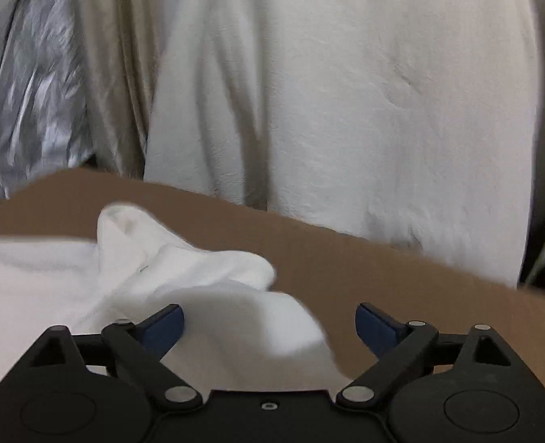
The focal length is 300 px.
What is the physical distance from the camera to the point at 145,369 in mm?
65

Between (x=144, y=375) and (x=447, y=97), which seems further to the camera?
(x=447, y=97)

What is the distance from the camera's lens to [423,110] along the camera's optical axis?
32.1 cm

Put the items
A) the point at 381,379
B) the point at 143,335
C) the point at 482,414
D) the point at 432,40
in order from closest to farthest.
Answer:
the point at 482,414 < the point at 381,379 < the point at 143,335 < the point at 432,40

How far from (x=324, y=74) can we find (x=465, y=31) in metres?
0.197

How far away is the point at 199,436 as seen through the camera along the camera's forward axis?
0.044 meters

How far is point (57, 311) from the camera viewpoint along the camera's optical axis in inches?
8.43

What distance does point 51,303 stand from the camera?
0.723ft

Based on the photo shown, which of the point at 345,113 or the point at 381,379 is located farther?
the point at 345,113

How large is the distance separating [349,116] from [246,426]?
0.362 metres

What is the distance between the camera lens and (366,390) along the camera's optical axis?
0.058 meters

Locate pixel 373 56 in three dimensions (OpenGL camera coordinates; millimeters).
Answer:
(122, 202, -320)

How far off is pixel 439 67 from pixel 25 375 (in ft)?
1.389

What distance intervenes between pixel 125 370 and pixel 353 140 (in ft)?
1.161

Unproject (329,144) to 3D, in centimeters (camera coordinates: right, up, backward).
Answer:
(7.2, 9.7, -37.3)

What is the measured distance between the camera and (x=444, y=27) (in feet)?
0.901

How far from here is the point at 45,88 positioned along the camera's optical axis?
654 mm

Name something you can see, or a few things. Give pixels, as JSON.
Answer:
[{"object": "brown table", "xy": [413, 287]}]
